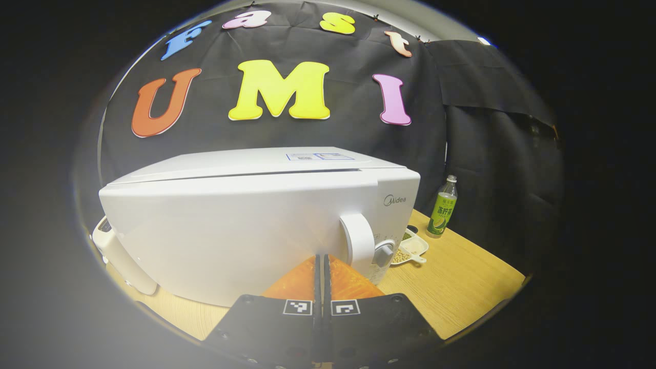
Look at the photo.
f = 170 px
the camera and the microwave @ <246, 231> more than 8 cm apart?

yes

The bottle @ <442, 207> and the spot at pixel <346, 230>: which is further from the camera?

the bottle @ <442, 207>

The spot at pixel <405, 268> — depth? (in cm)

around 28.6 cm

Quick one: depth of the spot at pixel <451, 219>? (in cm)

around 68.0 cm

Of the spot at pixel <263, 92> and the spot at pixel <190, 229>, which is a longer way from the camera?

the spot at pixel <263, 92>

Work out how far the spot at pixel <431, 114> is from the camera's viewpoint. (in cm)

around 64.1 cm

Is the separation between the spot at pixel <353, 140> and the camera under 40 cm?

no

